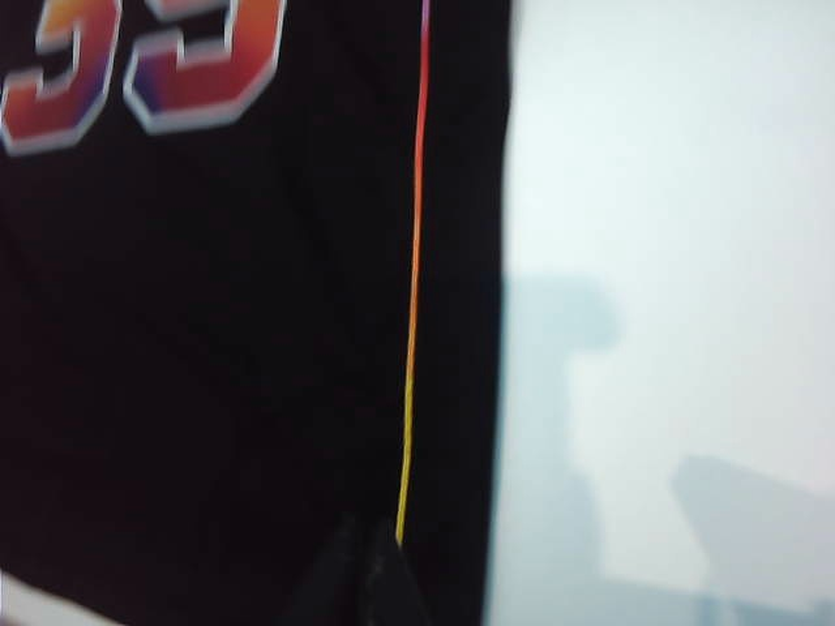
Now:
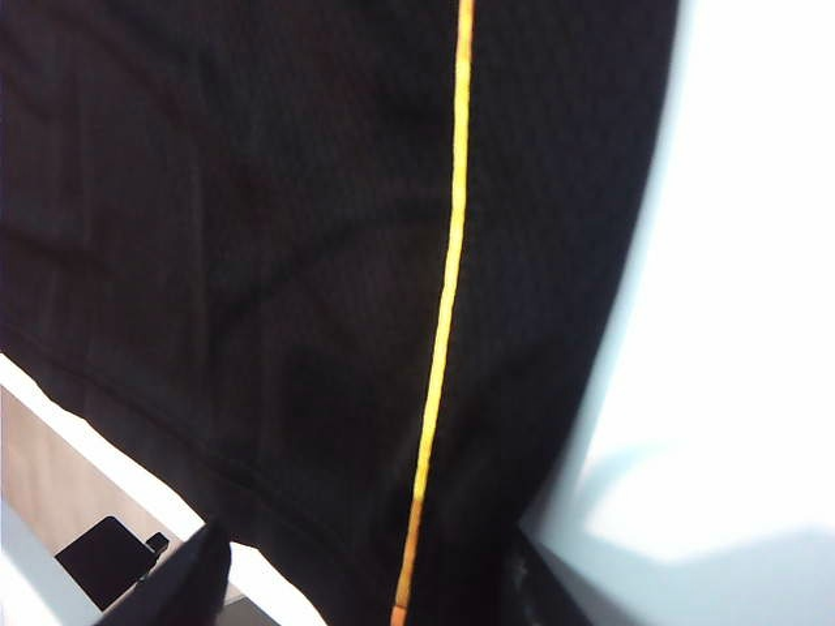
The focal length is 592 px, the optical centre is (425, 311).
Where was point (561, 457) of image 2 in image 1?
[480, 574]
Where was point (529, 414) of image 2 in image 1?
[463, 550]
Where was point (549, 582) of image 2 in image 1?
on the gripper
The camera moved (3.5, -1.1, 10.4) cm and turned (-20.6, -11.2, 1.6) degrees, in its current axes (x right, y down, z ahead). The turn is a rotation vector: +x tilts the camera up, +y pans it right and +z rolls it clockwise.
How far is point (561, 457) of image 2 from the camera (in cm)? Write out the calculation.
In image 1: (480, 574)
Lens distortion: small
Without the rotation = (480, 574) rotated by (20.6, 11.2, -1.6) degrees = (596, 347)
Disparity in y = 347 − 457 = -110 px
Pixels from centre = 347 − 311 = 36 px
Depth = (focal length × move down − pixels from centre × move ahead) ÷ disparity = (592 × (-1.1) − 36 × 10.4) ÷ (-110) = (-651.2 − 374.4) ÷ (-110) = -1025.6 ÷ (-110) = 9.3 cm
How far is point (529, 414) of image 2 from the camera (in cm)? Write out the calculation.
In image 1: (463, 550)
Lens distortion: small
Without the rotation = (463, 550) rotated by (20.6, 11.2, -1.6) degrees = (580, 326)
Disparity in y = 326 − 414 = -88 px
Pixels from centre = 326 − 311 = 15 px
Depth = (focal length × move down − pixels from centre × move ahead) ÷ disparity = (592 × (-1.1) − 15 × 10.4) ÷ (-88) = (-651.2 − 156) ÷ (-88) = -807.2 ÷ (-88) = 9.2 cm
